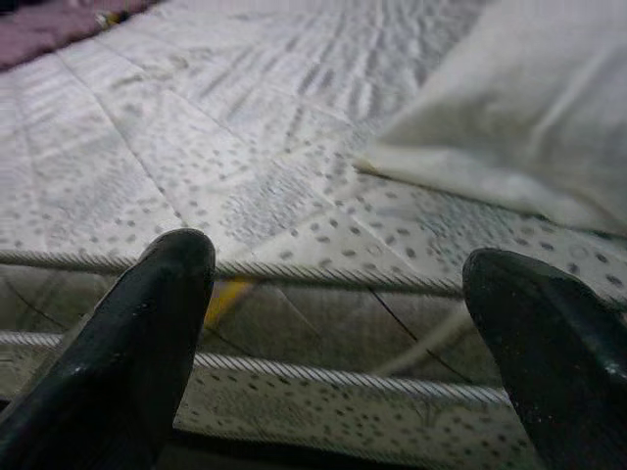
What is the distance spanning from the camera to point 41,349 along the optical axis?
331mm

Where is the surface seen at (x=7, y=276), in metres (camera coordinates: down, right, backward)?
(0.033, -0.243, -0.310)

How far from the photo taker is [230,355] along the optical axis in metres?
0.285

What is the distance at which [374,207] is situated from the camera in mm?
302

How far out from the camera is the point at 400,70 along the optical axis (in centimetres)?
52.2

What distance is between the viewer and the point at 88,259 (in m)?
0.297

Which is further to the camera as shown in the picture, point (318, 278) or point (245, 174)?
point (245, 174)

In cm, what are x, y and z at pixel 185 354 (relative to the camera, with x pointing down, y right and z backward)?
(2.6, -2.8, -8.3)

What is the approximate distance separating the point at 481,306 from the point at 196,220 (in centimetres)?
26.3

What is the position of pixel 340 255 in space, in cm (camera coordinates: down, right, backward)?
(1.4, 1.6, -26.7)

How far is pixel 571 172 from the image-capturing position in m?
0.241

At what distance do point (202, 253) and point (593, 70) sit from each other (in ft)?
0.769

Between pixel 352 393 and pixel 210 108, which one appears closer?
pixel 352 393

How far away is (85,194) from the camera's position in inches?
14.67

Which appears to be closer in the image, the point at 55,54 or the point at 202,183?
the point at 202,183

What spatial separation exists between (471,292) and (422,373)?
0.176 meters

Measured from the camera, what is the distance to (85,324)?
63 mm

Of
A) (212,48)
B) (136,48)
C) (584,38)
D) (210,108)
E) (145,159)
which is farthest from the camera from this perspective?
(136,48)

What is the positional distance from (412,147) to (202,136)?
23.9 cm

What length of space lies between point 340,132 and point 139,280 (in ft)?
1.161

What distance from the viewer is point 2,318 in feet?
1.059

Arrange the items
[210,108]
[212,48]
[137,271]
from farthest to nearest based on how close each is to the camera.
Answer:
[212,48], [210,108], [137,271]

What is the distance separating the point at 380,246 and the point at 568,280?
197 mm
